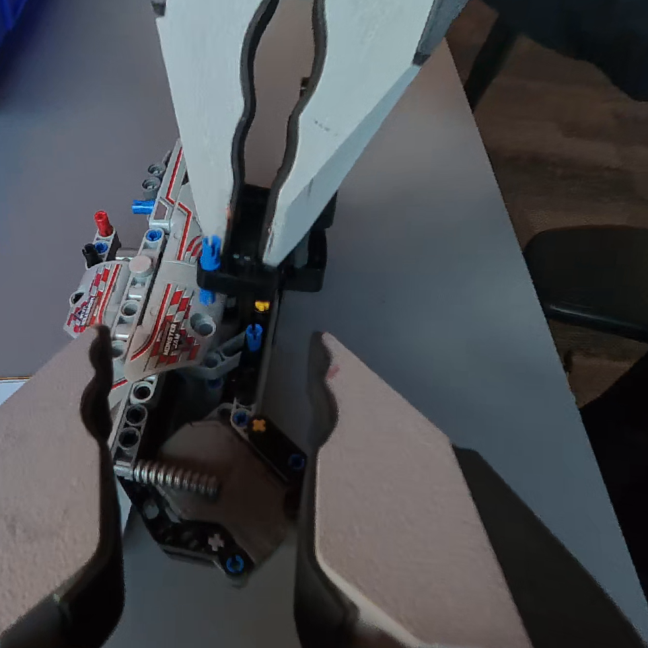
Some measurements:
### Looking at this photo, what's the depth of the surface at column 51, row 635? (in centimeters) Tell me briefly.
Looks like 5.7 centimeters.

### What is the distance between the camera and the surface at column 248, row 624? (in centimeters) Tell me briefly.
Depth: 17.6 centimeters.

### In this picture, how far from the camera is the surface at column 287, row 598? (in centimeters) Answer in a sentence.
I'd estimate 18.6 centimeters.

